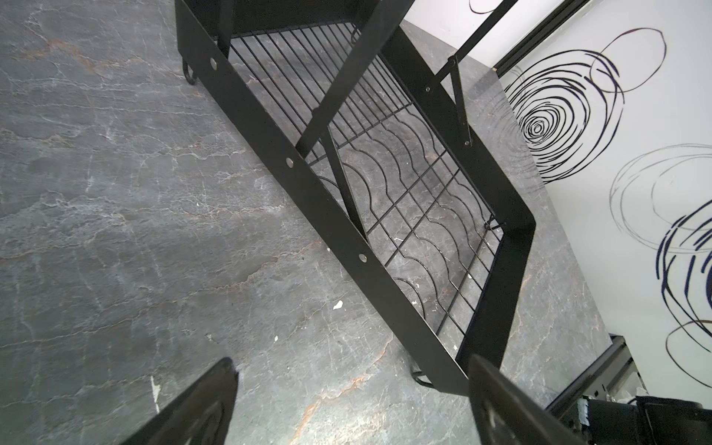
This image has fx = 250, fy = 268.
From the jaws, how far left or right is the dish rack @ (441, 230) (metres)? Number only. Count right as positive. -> 0.130
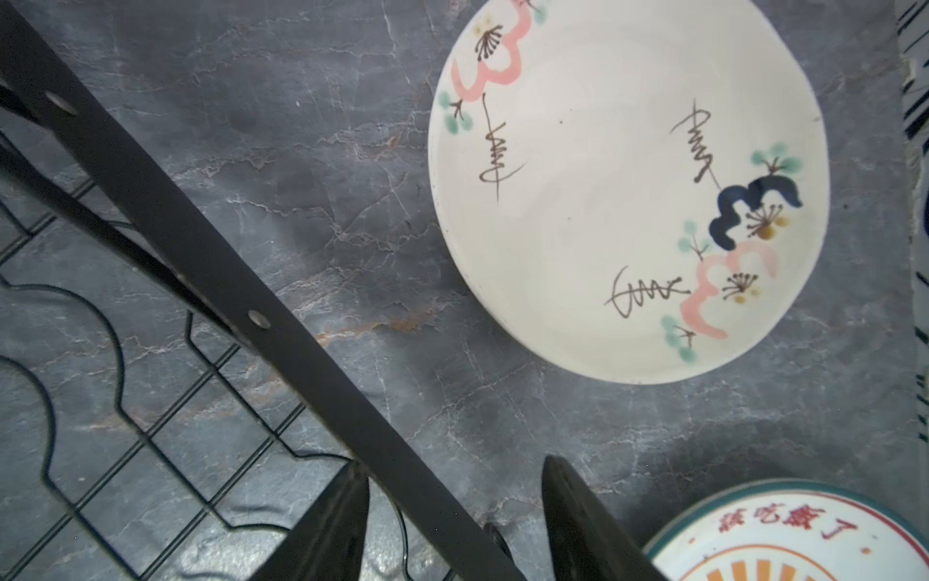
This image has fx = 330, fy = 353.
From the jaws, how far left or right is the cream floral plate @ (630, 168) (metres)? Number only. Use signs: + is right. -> 0.095
